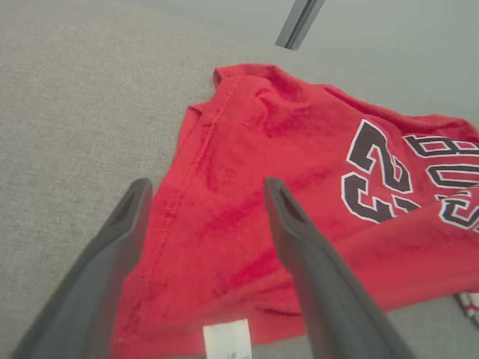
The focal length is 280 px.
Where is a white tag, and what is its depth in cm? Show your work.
Location: (227, 339)
Edges: (205, 344), (250, 338)
Span in the image = √((250 - 205)² + (344 - 338)²) = 45 px
Physical span ≈ 2.5 cm
Depth = focal length · physical span / span in the image = 280 · 2.5 / 45 = 15.6 cm
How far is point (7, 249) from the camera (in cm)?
14.8
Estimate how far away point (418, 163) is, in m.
0.28
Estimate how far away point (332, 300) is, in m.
0.06
